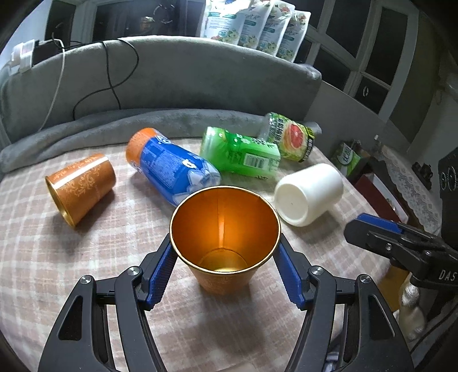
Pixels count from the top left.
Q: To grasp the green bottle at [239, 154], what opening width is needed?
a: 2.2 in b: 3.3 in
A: a: 2.2 in
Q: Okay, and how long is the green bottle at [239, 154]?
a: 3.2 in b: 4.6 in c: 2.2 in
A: b: 4.6 in
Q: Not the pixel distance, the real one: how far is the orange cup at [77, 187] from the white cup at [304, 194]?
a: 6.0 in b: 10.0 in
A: b: 10.0 in
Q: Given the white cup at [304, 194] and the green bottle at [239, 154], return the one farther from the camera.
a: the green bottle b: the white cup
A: a: the green bottle
